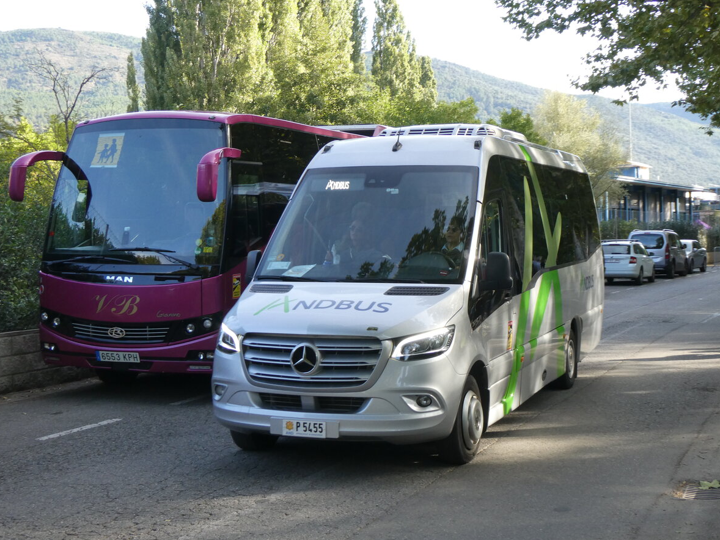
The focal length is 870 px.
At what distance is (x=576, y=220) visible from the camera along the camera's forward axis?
10649 millimetres

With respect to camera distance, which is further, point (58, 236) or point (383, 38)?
point (383, 38)

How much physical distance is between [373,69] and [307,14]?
19.6 metres

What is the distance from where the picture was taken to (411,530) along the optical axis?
505 centimetres

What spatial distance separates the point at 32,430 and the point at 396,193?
407 centimetres

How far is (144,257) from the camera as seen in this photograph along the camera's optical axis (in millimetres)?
9305

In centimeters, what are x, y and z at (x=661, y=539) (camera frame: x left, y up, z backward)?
(-170, -152, -490)

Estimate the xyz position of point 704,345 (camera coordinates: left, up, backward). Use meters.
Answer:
(-5.36, -1.17, -13.53)

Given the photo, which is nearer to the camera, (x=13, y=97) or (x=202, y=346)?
(x=202, y=346)

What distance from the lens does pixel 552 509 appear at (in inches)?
214

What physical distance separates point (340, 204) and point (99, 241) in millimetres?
3598

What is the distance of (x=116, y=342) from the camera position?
30.5 feet

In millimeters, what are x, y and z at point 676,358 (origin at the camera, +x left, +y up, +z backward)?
(-4406, -1236, -12093)

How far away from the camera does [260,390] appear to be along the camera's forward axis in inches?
241

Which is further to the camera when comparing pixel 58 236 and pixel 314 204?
pixel 58 236

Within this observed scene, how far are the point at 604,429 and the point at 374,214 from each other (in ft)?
9.44

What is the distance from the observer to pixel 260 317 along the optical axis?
6.26 meters

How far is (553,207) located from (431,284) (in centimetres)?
349

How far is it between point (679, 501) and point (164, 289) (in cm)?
558

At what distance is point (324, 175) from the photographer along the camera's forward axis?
294 inches

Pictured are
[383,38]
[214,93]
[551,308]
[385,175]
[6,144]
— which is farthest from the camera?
[383,38]

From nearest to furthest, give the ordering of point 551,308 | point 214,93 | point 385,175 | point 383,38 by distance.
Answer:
point 385,175, point 551,308, point 214,93, point 383,38

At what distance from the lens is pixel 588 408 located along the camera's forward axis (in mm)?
8757
